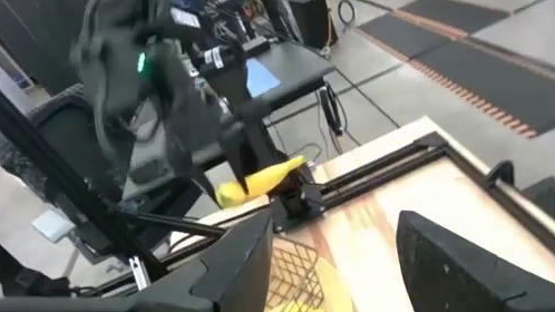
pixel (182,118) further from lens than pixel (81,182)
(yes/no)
no

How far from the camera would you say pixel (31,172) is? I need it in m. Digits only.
1.684

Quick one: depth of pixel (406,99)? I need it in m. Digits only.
2.747

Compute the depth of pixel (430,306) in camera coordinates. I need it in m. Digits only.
0.081

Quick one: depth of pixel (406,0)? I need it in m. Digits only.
4.660

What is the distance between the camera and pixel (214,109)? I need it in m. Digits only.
0.436

